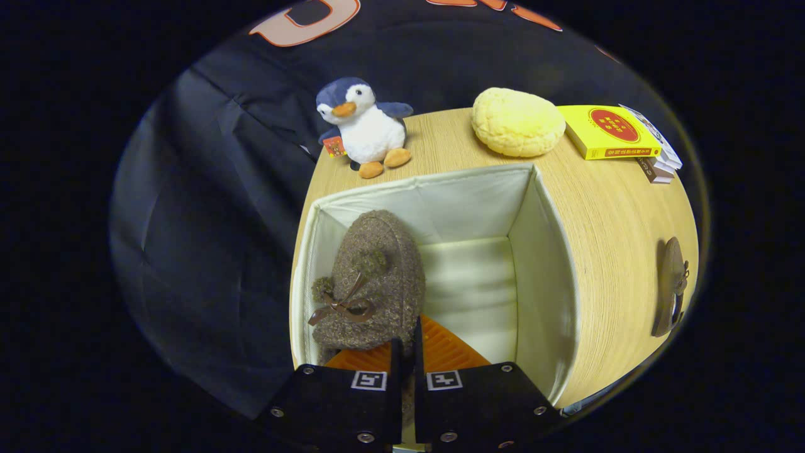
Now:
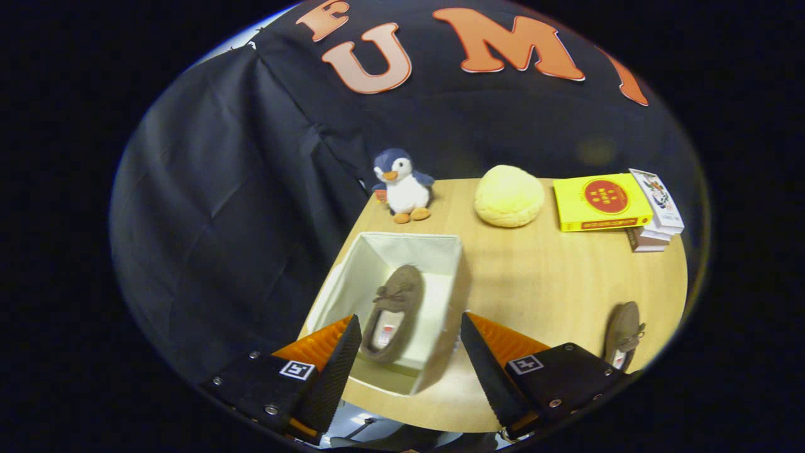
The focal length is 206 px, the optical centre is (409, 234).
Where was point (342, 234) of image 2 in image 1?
[295, 218]
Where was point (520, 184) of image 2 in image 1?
[535, 102]
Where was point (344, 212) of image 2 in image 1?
[292, 192]
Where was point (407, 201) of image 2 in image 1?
[375, 142]
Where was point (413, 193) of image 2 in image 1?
[382, 130]
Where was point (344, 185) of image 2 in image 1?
[284, 156]
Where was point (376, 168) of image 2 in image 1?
[321, 106]
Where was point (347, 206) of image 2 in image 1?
[292, 181]
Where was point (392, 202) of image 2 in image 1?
[352, 150]
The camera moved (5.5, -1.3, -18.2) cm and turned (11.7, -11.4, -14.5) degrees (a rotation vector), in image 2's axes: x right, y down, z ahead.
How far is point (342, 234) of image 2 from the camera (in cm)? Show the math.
Match in image 1: (295, 218)
Lens distortion: too large to triangulate
Estimated depth ≈ 98.7 cm
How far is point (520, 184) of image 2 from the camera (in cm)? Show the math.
Match in image 1: (535, 102)
Lens distortion: too large to triangulate
Estimated depth ≈ 38.5 cm
